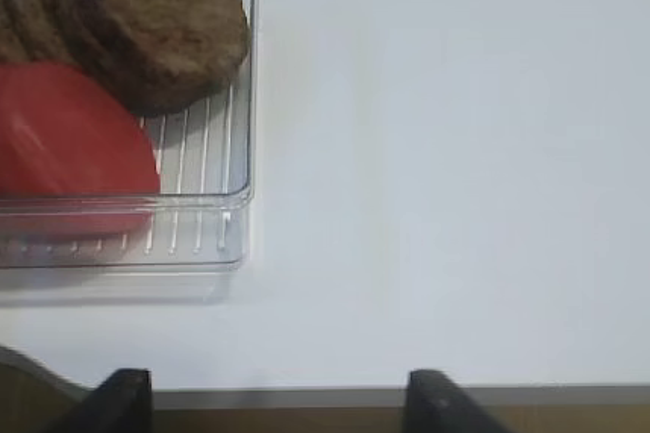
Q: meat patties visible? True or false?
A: true
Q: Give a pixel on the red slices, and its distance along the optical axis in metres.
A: (49, 137), 0.297 meters
